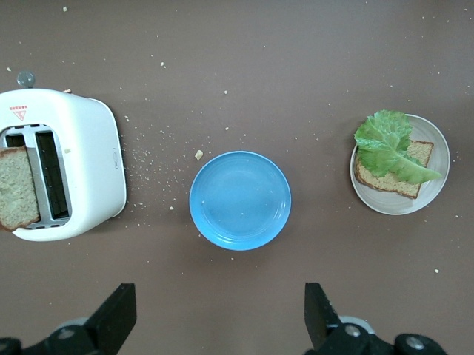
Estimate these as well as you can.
**When listing objects in order starting from the image's left edge, does the white toaster come after or before the gripper?**
Before

**If the white toaster swapped spots with whatever lies at the centre of the frame, would the centre item head right or left?**
Left

